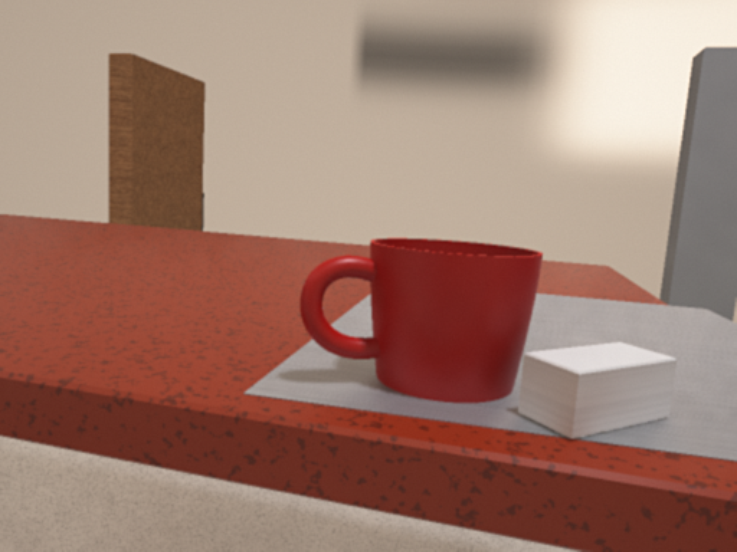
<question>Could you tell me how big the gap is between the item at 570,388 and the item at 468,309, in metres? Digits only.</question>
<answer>0.012</answer>
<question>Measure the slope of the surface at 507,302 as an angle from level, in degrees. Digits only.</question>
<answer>85</answer>
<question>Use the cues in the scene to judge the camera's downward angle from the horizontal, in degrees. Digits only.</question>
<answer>8</answer>
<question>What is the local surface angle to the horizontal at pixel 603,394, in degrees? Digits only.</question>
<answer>90</answer>
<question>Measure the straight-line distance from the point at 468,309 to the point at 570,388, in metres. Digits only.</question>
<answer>0.048</answer>
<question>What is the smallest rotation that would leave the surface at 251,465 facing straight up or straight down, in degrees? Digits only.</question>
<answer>90</answer>
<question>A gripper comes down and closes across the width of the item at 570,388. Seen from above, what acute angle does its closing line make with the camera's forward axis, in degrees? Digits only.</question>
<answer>30</answer>
